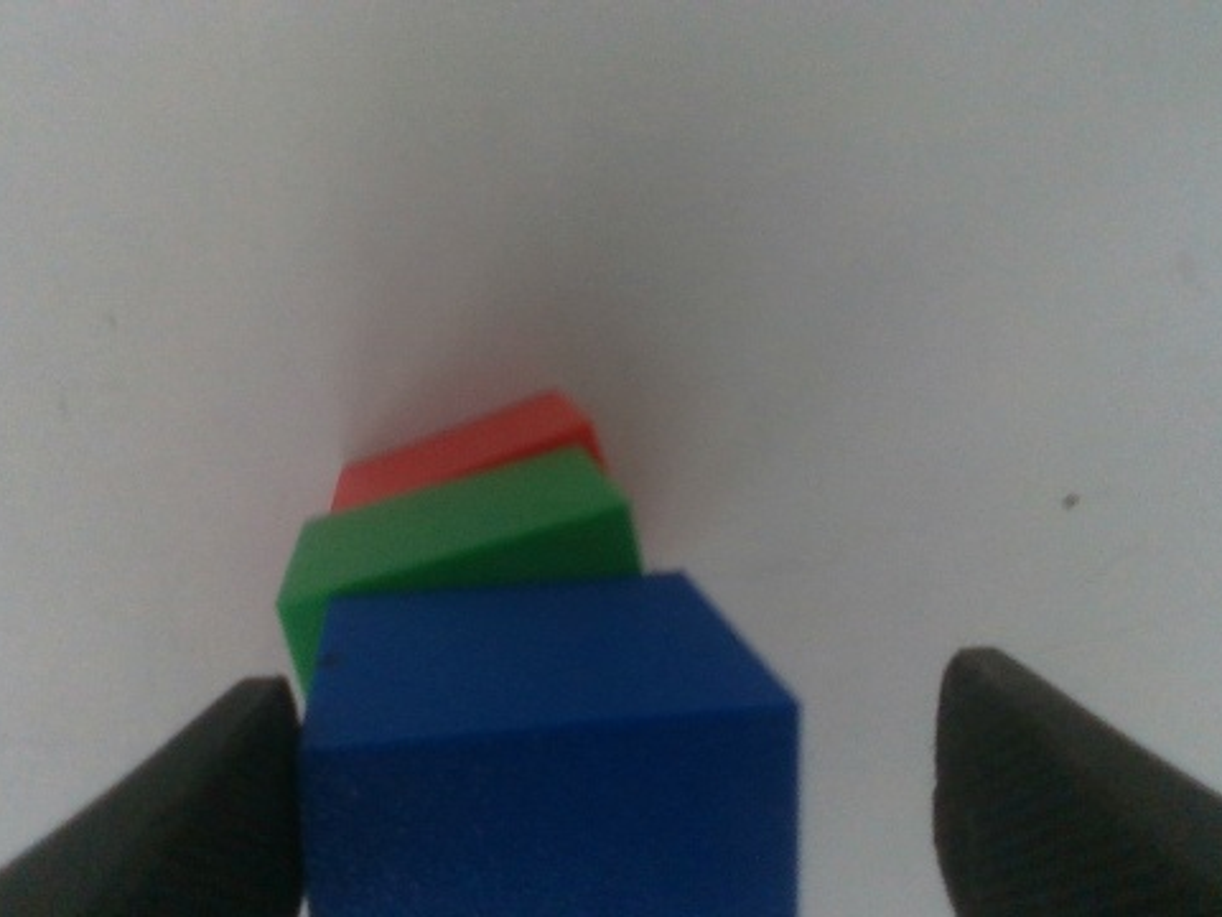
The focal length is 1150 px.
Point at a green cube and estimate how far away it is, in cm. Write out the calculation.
Position in the image: (528, 523)
Edge pixels: (282, 615), (622, 494)
Apparent size = sqrt((622 - 282)^2 + (615 - 494)^2) = 361 px
Physical size ≈ 5.5 cm
Distance from the camera = focal length * physical size / apparent size = 1150 * 5.5 / 361 = 17.5 cm
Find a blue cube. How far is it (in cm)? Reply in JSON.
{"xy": [551, 747], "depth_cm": 11.9}
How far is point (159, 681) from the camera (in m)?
0.24
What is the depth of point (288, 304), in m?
0.23
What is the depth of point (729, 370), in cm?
25.0
